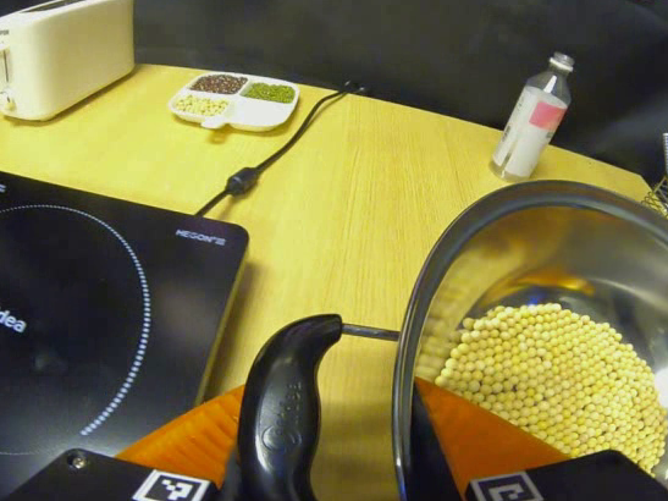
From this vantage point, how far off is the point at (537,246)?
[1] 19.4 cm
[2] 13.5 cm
1
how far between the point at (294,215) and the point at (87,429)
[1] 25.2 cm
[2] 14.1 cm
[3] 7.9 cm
1
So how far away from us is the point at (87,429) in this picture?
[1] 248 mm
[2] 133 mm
2
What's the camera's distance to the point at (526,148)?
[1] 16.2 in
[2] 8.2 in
1
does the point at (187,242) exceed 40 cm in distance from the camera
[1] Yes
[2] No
2
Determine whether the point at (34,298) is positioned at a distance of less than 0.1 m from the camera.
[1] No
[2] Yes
1
